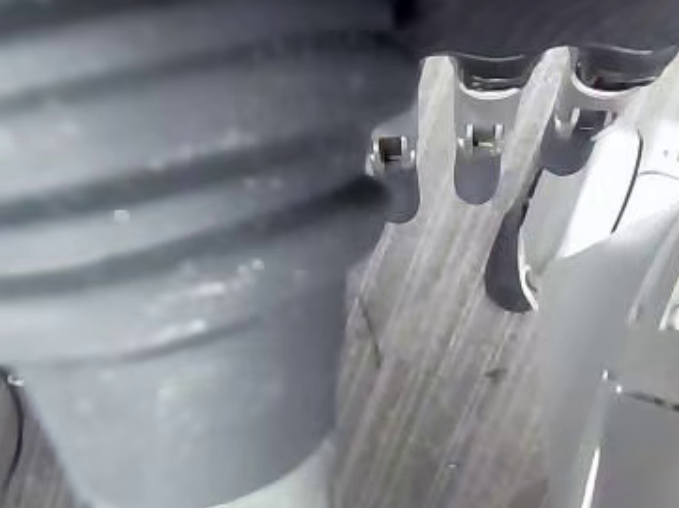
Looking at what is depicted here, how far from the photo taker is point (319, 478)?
0.066 metres

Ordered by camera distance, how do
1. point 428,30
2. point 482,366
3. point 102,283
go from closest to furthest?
point 102,283 < point 428,30 < point 482,366

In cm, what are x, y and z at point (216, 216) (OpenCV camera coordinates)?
(-1.1, -0.3, 5.1)

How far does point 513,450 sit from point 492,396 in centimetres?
6.3

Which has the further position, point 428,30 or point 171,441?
point 428,30

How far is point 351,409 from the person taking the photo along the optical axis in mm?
610

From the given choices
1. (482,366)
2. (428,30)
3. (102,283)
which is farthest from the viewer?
(482,366)

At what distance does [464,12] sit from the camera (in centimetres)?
8.4

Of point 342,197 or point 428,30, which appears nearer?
point 342,197

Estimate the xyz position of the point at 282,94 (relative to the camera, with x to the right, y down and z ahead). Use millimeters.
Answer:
(-5, -14, 52)

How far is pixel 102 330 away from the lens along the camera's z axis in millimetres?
49

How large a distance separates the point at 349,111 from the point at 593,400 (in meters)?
0.125

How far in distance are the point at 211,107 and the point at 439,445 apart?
59.6cm

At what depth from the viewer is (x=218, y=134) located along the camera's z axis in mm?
49

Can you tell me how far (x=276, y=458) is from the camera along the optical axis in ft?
0.196

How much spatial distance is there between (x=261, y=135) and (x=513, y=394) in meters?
0.568

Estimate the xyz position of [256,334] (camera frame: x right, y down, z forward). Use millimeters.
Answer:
(-8, 8, 55)

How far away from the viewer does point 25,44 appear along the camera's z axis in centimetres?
4.3

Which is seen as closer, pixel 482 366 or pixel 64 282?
pixel 64 282

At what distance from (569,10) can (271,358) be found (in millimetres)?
76

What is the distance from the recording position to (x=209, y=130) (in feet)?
0.159

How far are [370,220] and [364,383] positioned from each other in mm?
558

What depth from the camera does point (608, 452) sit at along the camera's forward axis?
5.12 inches
